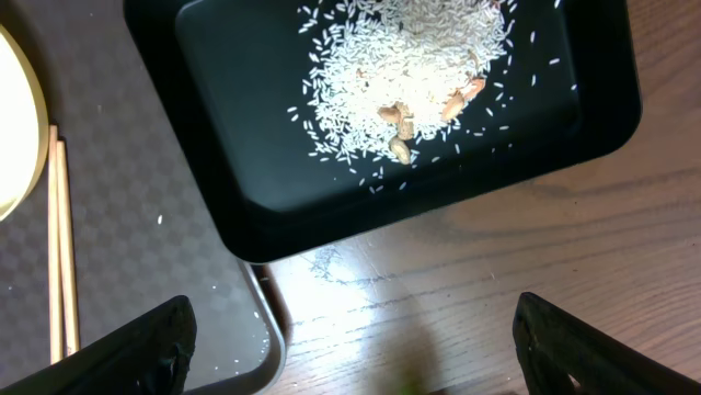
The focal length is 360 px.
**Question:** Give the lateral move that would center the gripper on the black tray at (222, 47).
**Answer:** 8.5 centimeters to the left.

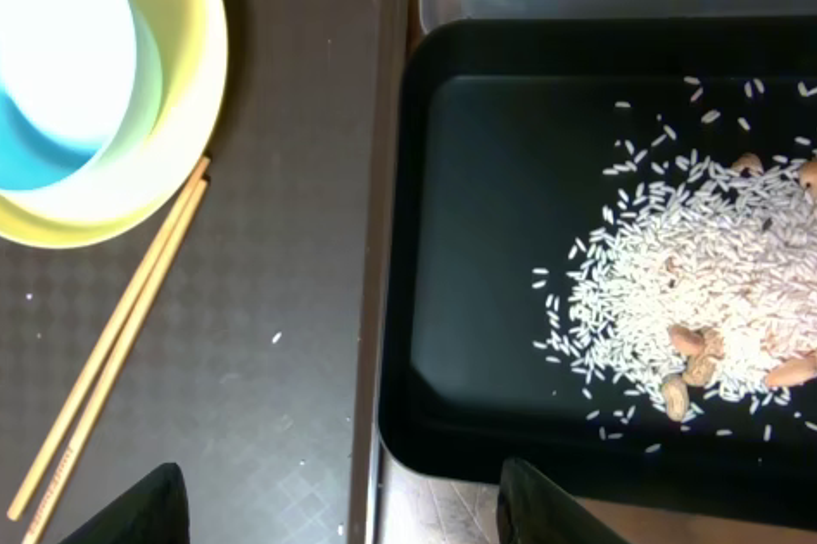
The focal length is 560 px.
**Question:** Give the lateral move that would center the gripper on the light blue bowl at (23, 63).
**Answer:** 16.6 centimeters to the left.

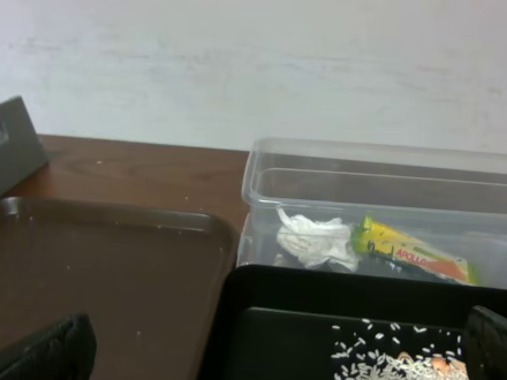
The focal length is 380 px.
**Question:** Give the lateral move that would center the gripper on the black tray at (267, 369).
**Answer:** 0.3 centimeters to the left.

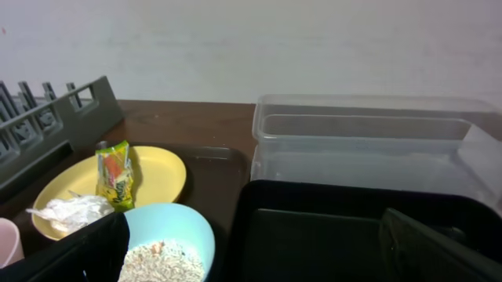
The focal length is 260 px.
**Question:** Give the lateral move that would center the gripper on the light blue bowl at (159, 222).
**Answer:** 9.7 centimeters to the left.

